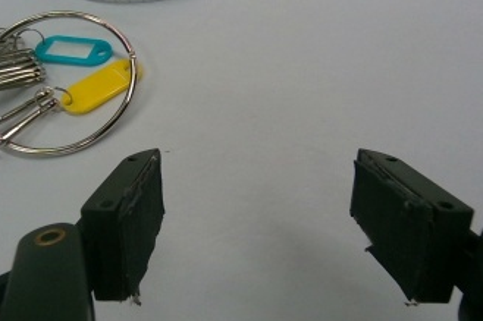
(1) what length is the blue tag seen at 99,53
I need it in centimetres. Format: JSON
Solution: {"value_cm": 5.0}
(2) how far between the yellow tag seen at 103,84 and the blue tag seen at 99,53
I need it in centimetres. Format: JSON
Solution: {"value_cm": 3.2}
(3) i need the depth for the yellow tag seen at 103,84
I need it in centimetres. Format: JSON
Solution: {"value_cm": 17.7}
